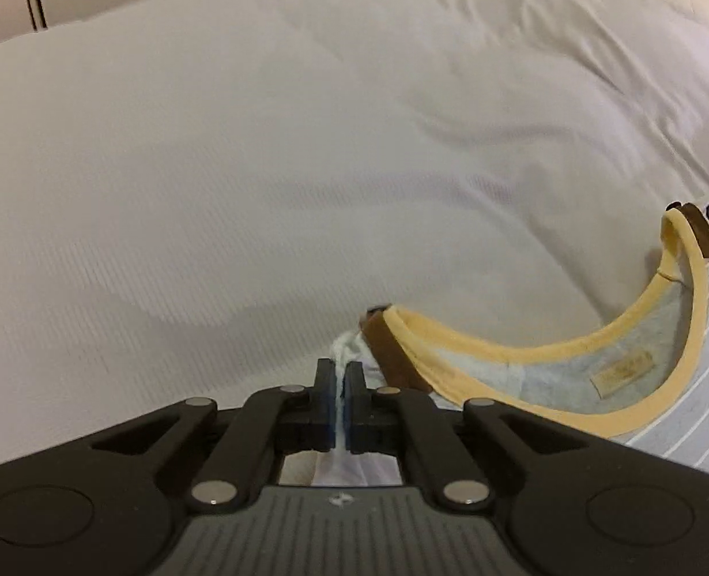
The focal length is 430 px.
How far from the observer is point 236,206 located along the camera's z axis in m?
0.270

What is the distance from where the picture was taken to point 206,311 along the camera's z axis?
219mm

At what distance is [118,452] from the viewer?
70mm

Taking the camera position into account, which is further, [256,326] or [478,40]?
[478,40]

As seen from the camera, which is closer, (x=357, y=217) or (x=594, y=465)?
(x=594, y=465)

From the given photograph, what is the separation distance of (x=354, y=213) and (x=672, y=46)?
610 mm

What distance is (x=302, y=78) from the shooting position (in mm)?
394

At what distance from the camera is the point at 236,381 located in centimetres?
19.8

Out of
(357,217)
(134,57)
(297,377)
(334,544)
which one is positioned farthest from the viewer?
(134,57)

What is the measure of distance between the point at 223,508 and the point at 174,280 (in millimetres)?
192

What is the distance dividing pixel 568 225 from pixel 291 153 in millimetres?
222

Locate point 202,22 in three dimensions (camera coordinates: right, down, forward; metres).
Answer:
(-0.214, -0.375, 0.495)

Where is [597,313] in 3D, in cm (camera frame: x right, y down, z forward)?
(16.4, 1.9, 25.7)

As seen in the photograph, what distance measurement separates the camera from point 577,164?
35.3cm

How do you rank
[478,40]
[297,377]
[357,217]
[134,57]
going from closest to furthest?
1. [297,377]
2. [357,217]
3. [134,57]
4. [478,40]

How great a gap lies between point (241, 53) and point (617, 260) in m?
0.438

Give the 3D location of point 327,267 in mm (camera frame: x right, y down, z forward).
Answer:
(-15, -12, 248)

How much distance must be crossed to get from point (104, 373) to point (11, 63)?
597mm

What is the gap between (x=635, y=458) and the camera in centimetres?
6.2

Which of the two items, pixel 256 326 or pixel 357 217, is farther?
pixel 357 217

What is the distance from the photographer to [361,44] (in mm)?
465

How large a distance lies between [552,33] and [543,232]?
1.426ft

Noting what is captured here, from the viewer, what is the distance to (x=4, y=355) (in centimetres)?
18.0
